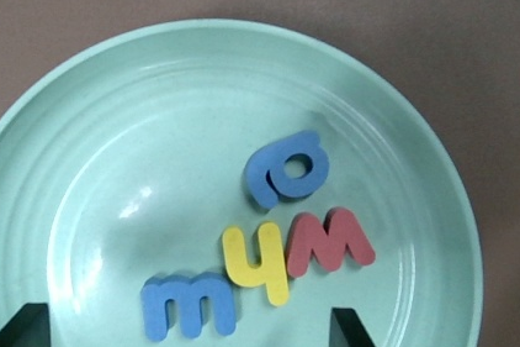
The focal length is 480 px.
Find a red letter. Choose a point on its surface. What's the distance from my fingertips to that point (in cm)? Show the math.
Where the fingertips would meet: at (191, 332), depth ~ 16.4 cm
Red letter: at (343, 235), depth ~ 19.0 cm
Forward = object depth - fingertip depth = 19.0 - 16.4 = 2.6 cm
Right of the fingertips ~ 5.9 cm
Down from the fingertips ~ -2.9 cm
Straight-line distance = sqrt(forward**2 + right**2 + down**2) = sqrt(2.6**2 + 5.9**2 + (-2.9)**2) = 7.1 cm
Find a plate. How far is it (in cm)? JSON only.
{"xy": [104, 185], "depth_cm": 19.6}
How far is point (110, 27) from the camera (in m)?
0.198
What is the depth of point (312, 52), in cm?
17.2
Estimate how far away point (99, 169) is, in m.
0.195
